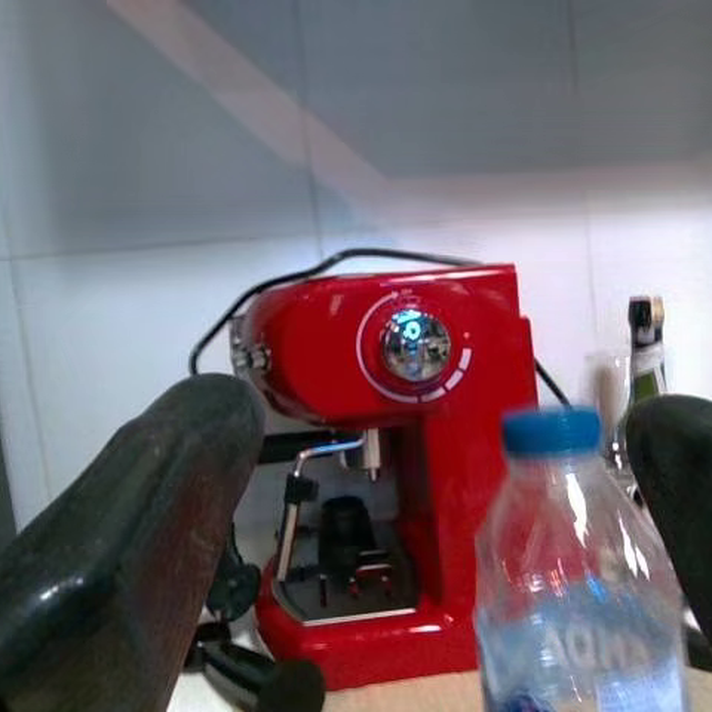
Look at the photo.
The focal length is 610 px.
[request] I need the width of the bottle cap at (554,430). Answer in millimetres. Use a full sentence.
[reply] The physical width of the bottle cap at (554,430) comes out to 15 mm.
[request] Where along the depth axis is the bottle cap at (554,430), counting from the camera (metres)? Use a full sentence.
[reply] Along the camera's viewing axis, the bottle cap at (554,430) is 0.177 m out.
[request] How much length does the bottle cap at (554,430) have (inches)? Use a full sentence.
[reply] The span of the bottle cap at (554,430) along its longest direction is 1.2 in.
